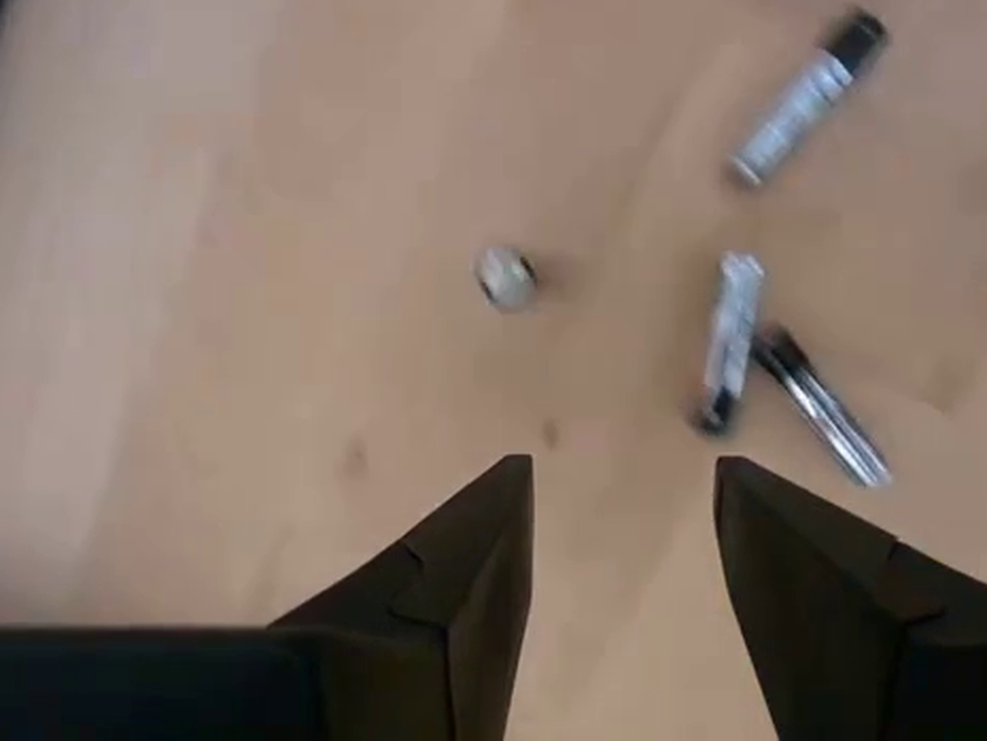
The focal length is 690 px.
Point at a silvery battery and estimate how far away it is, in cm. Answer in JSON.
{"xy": [852, 49], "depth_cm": 14.8}
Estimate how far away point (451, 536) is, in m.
0.075
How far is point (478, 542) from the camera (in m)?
0.073
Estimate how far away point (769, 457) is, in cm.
17.1
